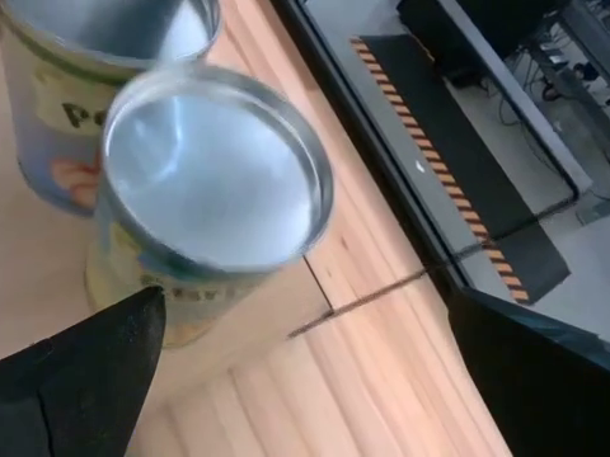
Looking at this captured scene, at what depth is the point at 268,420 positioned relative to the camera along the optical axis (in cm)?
22.7

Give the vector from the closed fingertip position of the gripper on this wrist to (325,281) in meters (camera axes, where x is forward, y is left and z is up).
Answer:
(0.180, -0.011, -0.018)

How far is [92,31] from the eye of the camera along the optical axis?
0.115m

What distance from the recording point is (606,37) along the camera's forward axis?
2028 millimetres

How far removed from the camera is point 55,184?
6.56 inches

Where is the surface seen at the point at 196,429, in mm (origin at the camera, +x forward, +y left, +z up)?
(207, 56, -104)

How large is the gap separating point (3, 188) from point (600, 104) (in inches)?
115.31

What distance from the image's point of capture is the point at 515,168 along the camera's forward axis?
88.41 inches

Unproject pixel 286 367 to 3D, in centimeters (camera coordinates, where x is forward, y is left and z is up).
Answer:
(24.6, 1.2, -8.4)

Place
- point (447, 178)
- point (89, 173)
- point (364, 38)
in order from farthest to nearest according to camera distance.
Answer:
point (364, 38)
point (447, 178)
point (89, 173)

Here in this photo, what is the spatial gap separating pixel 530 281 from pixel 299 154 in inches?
83.33

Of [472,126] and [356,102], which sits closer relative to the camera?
[356,102]

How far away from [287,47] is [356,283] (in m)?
0.236

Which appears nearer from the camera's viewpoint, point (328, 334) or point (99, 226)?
point (99, 226)

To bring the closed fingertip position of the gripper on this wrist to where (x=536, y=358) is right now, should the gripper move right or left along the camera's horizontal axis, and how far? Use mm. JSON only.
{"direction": "right", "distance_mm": 41}

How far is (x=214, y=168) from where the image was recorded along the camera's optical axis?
0.115 metres

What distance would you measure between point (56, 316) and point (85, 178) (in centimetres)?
5.9

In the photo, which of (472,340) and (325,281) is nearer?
(472,340)

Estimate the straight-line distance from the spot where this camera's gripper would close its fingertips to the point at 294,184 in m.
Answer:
0.037

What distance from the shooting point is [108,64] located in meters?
0.114

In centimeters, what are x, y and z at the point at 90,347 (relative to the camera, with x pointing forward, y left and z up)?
(6.8, 3.7, -2.1)

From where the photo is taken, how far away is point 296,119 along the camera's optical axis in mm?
135

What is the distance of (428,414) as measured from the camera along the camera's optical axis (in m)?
0.282

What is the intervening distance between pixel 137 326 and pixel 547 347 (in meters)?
0.080

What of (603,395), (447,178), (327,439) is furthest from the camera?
(447,178)

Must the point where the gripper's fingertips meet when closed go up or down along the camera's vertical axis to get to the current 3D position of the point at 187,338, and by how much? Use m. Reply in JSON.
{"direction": "down", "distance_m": 0.026}

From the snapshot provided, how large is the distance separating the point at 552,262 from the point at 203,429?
2287 millimetres
